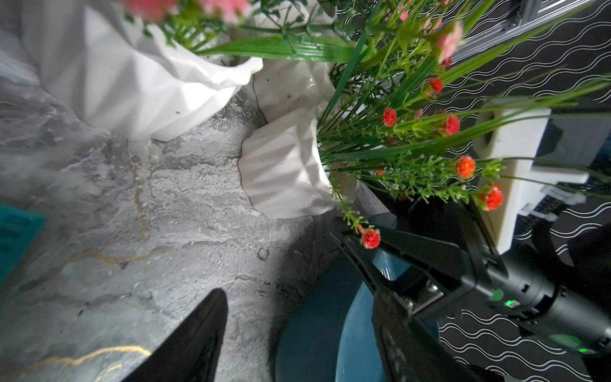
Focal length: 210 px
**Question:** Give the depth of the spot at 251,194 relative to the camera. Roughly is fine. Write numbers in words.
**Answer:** nineteen centimetres

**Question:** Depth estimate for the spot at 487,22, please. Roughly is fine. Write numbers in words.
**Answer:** sixty-three centimetres

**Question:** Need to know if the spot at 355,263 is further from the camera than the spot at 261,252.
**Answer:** no

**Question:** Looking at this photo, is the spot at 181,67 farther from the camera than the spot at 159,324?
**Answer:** no

